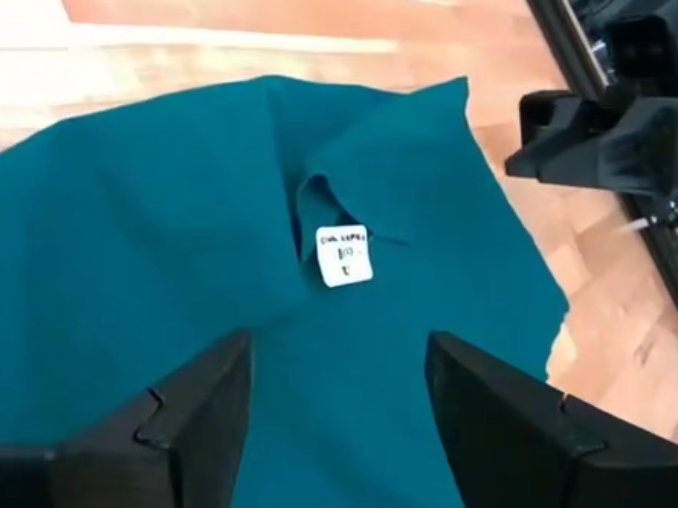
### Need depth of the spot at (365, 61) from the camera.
about 40.8 cm

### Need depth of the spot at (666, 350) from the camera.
about 62.6 cm

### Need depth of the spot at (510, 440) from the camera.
about 7.4 cm

